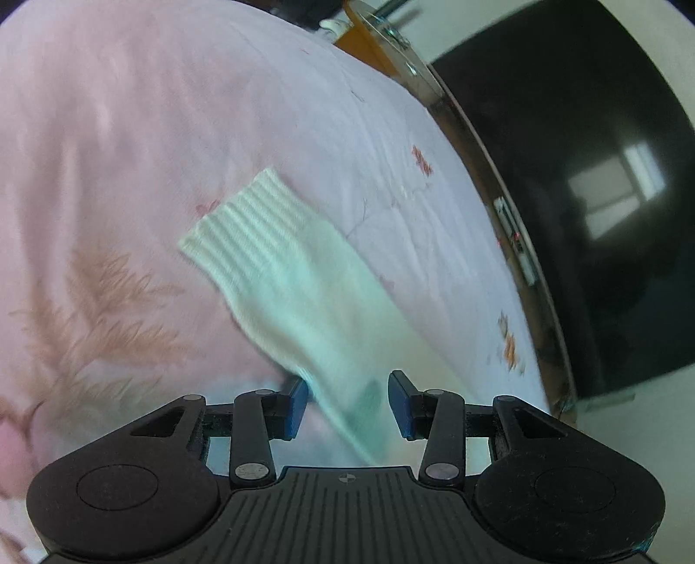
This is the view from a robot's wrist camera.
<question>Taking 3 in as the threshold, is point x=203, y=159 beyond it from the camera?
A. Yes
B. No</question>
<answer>A. Yes</answer>
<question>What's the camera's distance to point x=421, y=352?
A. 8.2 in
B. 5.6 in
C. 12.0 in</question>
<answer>A. 8.2 in</answer>
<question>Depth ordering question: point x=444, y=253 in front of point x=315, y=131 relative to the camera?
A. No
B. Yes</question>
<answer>A. No</answer>
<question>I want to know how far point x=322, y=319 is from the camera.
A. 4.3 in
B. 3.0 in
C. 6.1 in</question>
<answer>C. 6.1 in</answer>
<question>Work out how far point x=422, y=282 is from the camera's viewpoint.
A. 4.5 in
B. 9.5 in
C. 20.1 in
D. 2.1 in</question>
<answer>B. 9.5 in</answer>
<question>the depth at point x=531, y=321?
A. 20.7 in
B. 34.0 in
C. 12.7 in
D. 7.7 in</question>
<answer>B. 34.0 in</answer>
